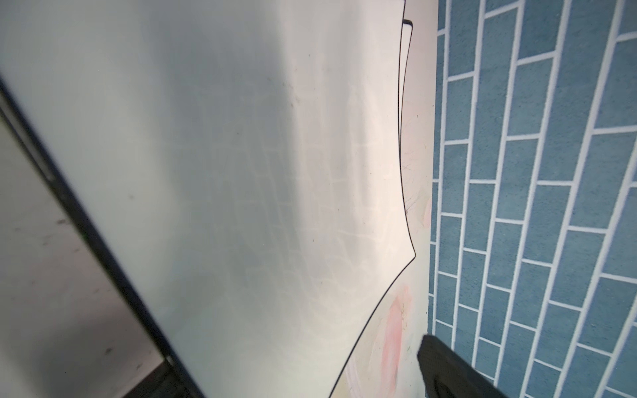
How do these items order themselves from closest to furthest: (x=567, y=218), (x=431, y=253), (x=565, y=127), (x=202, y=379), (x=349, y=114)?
(x=202, y=379) < (x=349, y=114) < (x=565, y=127) < (x=567, y=218) < (x=431, y=253)

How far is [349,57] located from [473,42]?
0.278 m

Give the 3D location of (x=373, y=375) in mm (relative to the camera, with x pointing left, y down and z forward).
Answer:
(-84, 195, 295)

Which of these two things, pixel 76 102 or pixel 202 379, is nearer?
pixel 76 102

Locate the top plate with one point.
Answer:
(241, 172)

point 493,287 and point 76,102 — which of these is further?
point 493,287

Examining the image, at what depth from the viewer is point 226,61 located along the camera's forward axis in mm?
106

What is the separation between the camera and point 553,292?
0.361m

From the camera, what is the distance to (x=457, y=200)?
16.01 inches

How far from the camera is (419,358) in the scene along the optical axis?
0.306 feet

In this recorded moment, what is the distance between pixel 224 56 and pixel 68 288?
106 millimetres

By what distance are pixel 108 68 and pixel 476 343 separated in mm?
653

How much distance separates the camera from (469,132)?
0.361 meters

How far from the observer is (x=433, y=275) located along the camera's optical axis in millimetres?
485

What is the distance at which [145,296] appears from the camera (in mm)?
93

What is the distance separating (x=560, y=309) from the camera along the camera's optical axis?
0.362m

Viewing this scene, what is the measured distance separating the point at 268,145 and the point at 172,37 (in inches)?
2.30

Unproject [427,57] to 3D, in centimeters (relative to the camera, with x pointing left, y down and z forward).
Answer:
(-16.0, -20.4, 30.4)
